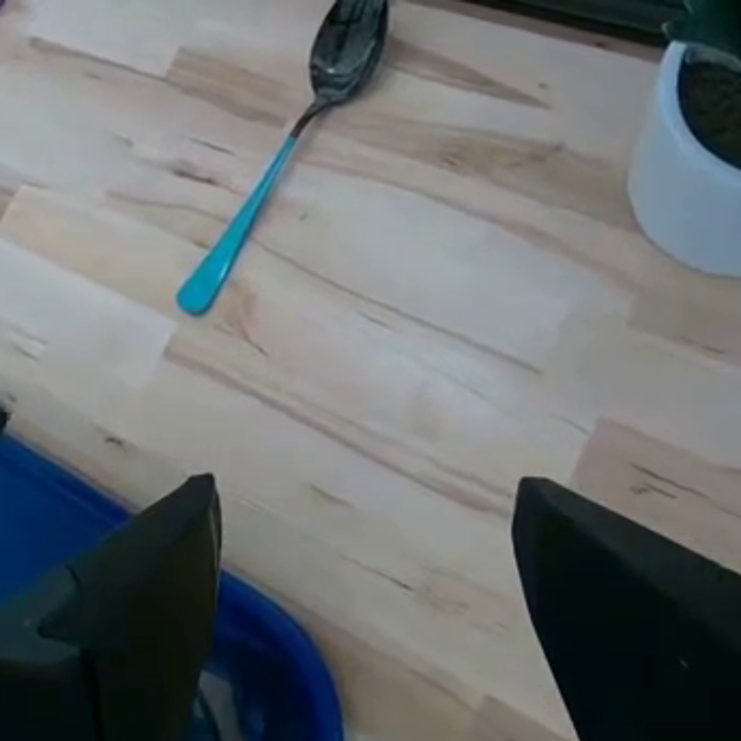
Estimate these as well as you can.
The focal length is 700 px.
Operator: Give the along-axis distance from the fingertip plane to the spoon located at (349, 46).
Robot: 32.5 centimetres from the fingertips.
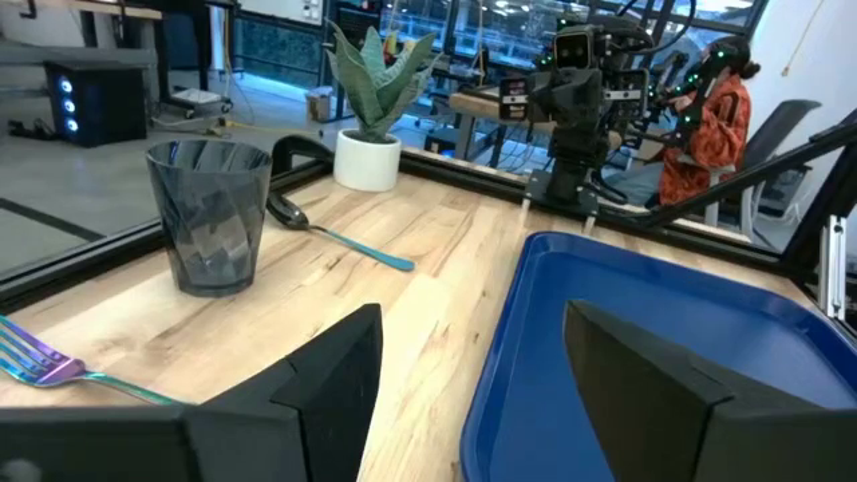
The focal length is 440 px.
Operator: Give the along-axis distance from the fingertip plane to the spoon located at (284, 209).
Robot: 39.2 centimetres from the fingertips.
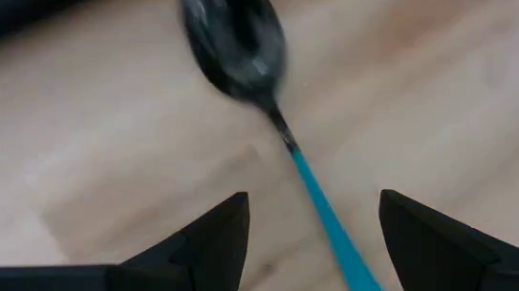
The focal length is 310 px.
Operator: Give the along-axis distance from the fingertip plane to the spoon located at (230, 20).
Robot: 4.8 centimetres from the fingertips.
